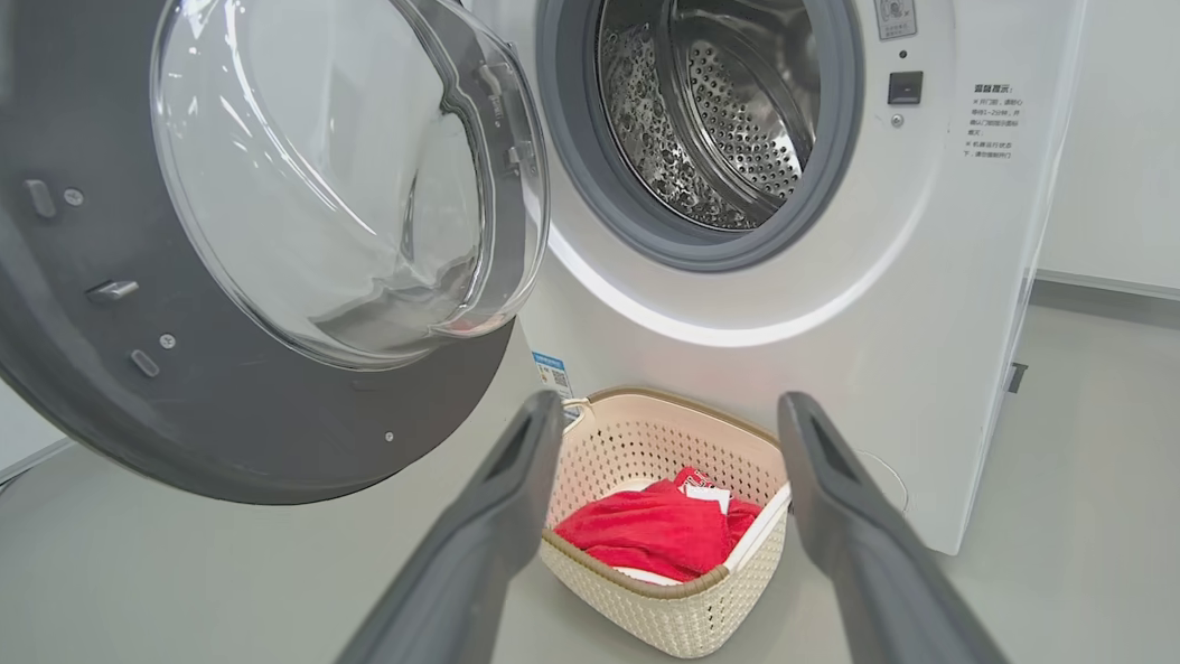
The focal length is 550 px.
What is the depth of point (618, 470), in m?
0.717
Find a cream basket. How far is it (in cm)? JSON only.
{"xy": [642, 432], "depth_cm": 69.3}
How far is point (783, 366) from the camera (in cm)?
54.9
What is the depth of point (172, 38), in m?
0.254
